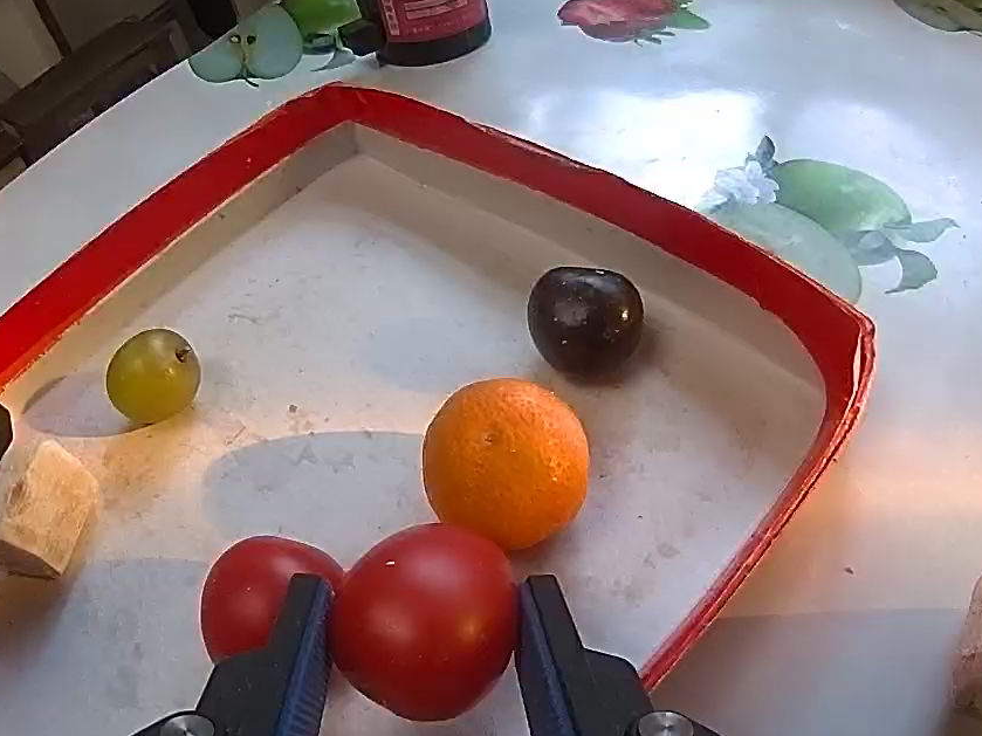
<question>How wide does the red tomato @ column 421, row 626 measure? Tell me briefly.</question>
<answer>About 2.9 cm across.</answer>
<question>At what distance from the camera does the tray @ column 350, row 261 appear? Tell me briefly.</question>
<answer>22.2 cm, roughly.</answer>
